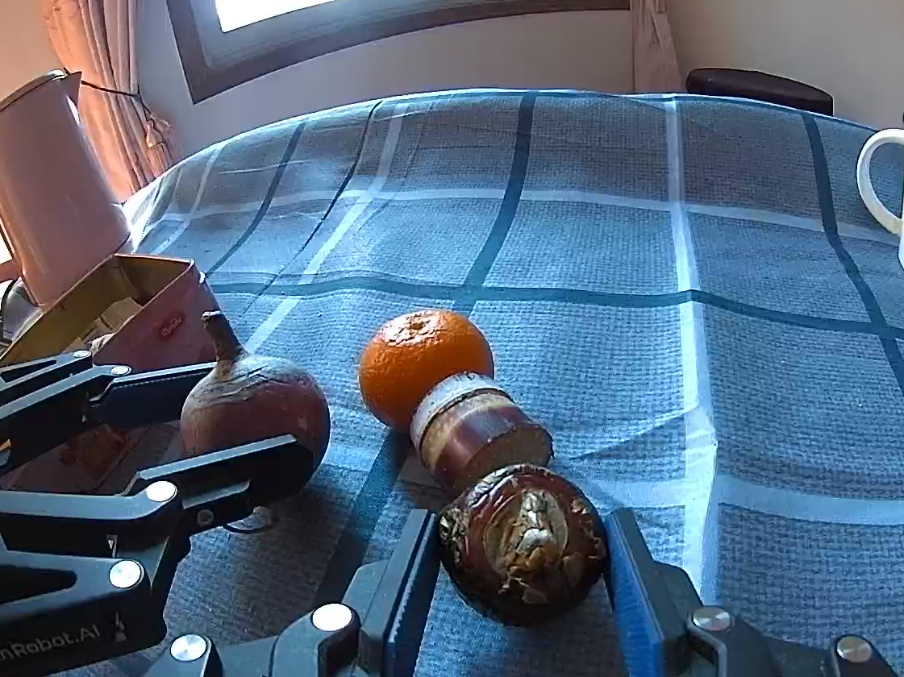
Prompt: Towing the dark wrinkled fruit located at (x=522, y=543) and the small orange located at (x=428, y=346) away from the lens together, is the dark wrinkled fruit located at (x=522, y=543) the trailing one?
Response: Yes.

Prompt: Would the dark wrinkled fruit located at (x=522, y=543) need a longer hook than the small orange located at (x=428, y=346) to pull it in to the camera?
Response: No.

